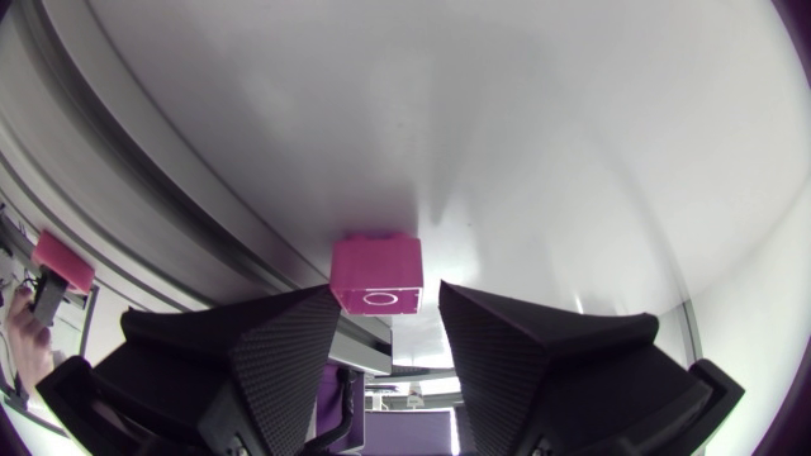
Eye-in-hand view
**Question:** How wide do my fingers need to spread to hold the pink duplo brick?
Options: 4.6 inches | 1.4 inches | 8.5 inches | 2.5 inches
**Answer:** 1.4 inches

**Question:** distance from camera to the pink duplo brick?
Options: 2.3 inches | 4.2 inches
**Answer:** 4.2 inches

